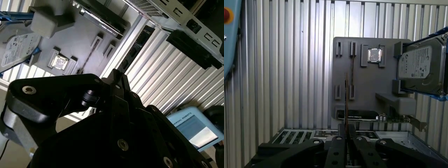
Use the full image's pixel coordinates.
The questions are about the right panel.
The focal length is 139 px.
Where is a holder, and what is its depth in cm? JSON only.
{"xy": [364, 88], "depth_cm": 36.4}
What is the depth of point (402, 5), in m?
0.355
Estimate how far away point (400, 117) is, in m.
0.310
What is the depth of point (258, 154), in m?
0.236
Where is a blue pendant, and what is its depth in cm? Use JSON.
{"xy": [229, 38], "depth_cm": 31.6}
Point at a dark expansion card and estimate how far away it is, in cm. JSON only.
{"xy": [360, 115], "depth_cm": 30.0}
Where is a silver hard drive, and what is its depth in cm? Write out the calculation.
Pixel: (421, 64)
Opposite edges: (422, 41), (422, 92)
Size in pixels = 92 - 41 = 51 px
True size ≈ 9.8 cm
Distance = focal length · true size / size in pixels = 139 · 9.8 / 51 = 26.7 cm
